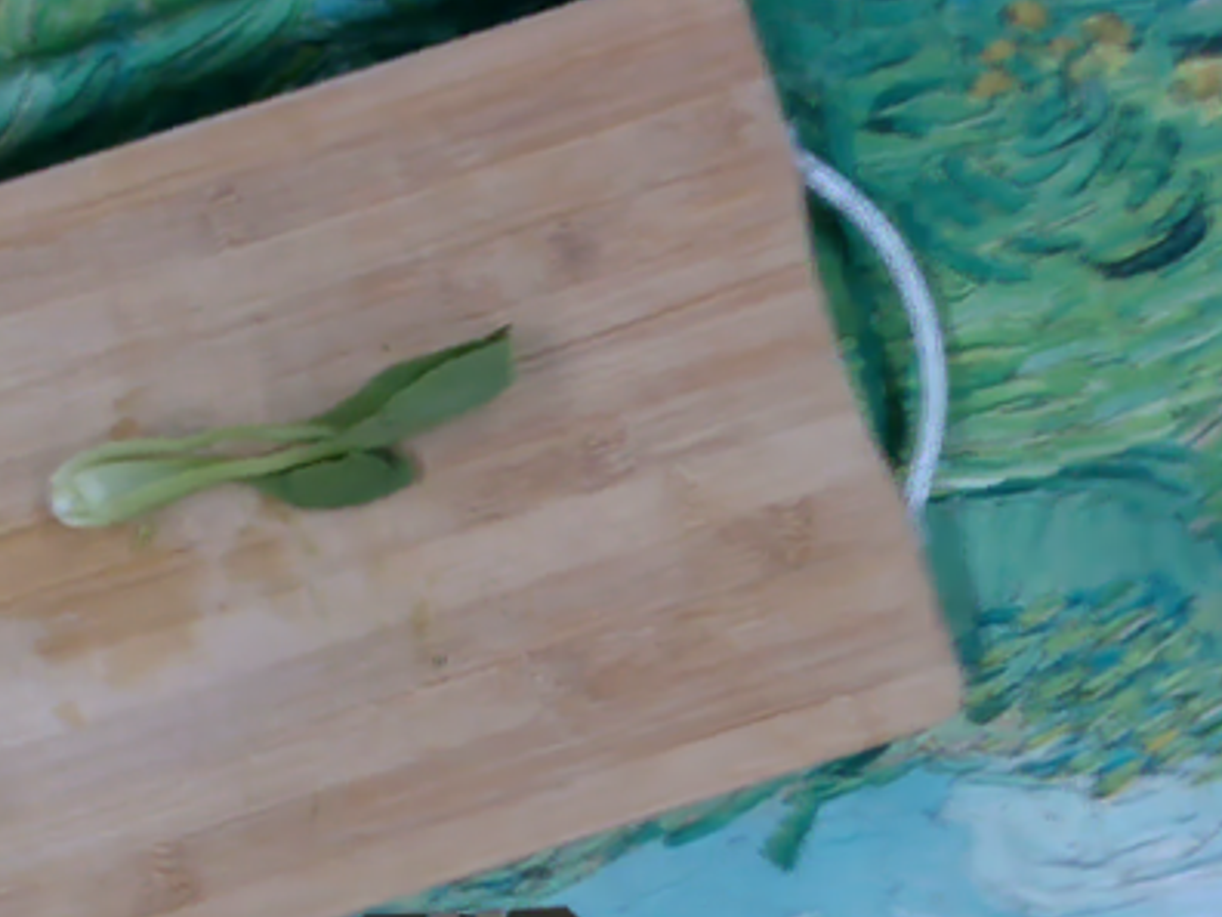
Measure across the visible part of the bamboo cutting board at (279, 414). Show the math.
Actual size ~ 20.3 cm
Edges: (187, 131), (431, 880)
Size in the image = sqrt((431 - 187)**2 + (880 - 131)**2) = 788 px
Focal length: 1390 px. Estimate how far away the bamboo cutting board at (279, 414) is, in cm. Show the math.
Distance = focal length * actual size / size in the image = 1390 * 20.3 / 788 = 35.8 cm
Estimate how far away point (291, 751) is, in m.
0.36
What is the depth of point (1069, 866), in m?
0.38
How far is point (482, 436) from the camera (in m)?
0.36
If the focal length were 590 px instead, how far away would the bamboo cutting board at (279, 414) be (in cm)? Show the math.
Distance = focal length * actual size / size in the image = 590 * 20.3 / 788 = 15.2 cm
